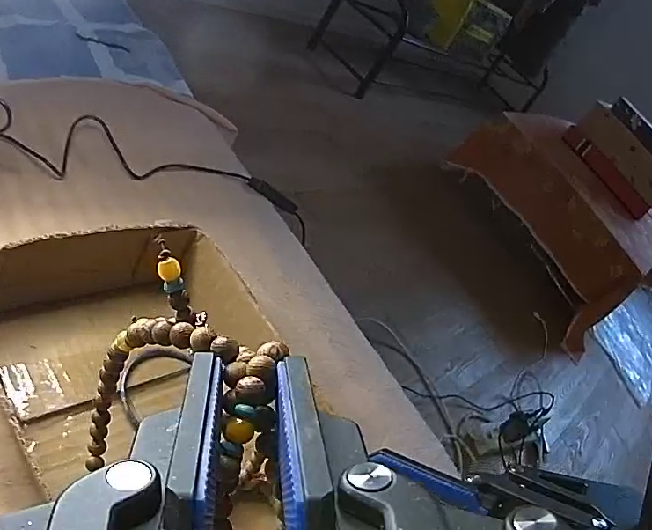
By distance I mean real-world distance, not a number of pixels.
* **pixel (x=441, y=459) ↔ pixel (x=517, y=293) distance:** 1.1 m
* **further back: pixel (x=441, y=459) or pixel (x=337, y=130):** pixel (x=337, y=130)
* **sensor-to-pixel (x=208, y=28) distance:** 1.6 m
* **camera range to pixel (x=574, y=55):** 2.7 m
